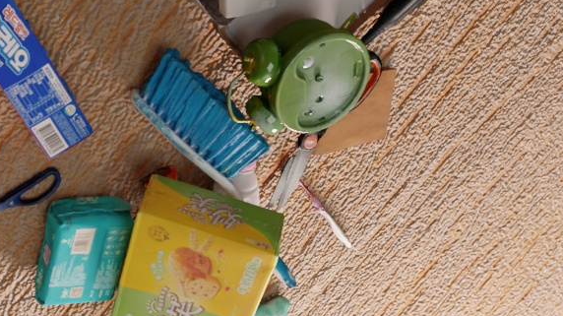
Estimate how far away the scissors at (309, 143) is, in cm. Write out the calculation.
Edge pixels: (391, 77), (274, 210)
Actual size parallel to the image plane ≈ 21.1 cm
Size in the image = sqrt((391 - 274)^2 + (210 - 77)^2) = 177 px
Focal length ≈ 900 px
Distance from the camera = focal length * actual size / size in the image = 900 * 21.1 / 177 = 107.3 cm
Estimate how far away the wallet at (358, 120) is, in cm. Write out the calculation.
Edge pixels: (394, 69), (315, 154)
Actual size parallel to the image plane ≈ 14.4 cm
Size in the image = sqrt((394 - 315)^2 + (154 - 69)^2) = 116 px
Distance from the camera = focal length * actual size / size in the image = 900 * 14.4 / 116 = 111.7 cm
